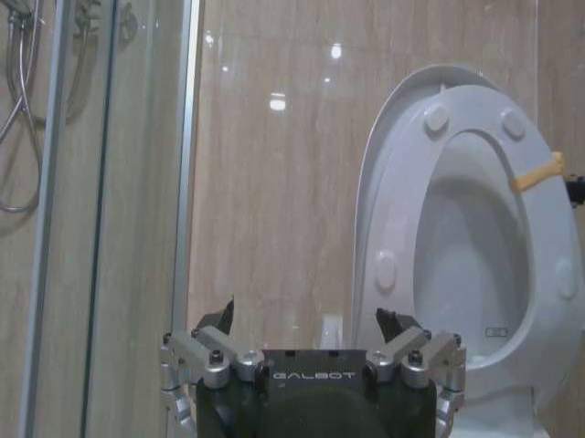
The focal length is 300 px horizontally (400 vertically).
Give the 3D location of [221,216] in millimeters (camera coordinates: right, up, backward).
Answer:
(-204, 12, -842)

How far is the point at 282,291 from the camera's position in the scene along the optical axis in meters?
0.837

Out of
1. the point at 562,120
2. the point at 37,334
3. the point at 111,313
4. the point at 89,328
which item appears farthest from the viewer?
the point at 562,120

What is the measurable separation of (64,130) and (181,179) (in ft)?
1.272

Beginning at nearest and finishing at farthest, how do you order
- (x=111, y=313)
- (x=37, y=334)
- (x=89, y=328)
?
(x=37, y=334) < (x=89, y=328) < (x=111, y=313)

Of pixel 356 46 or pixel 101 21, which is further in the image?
pixel 356 46

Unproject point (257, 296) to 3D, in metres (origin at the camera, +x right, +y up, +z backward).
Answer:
(-0.101, -0.156, -0.827)

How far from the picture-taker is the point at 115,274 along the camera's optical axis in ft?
1.640

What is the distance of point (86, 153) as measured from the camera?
0.436m

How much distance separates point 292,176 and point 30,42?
0.776 metres

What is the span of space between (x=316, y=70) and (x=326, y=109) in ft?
0.317

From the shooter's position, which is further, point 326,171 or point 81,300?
point 326,171

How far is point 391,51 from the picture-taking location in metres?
0.915

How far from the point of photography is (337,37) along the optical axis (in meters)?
0.906

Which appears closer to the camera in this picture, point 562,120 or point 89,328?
point 89,328

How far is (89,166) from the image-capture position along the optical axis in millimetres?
437

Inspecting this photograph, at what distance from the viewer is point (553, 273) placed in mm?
470

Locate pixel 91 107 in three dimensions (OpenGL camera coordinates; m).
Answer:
(-0.306, 0.131, -0.448)

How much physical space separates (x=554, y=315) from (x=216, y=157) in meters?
0.796

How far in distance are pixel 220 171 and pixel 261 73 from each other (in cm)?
25.5

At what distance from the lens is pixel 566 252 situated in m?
0.475

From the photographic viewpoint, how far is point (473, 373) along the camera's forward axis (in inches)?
18.42

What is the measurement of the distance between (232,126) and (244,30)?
0.745ft
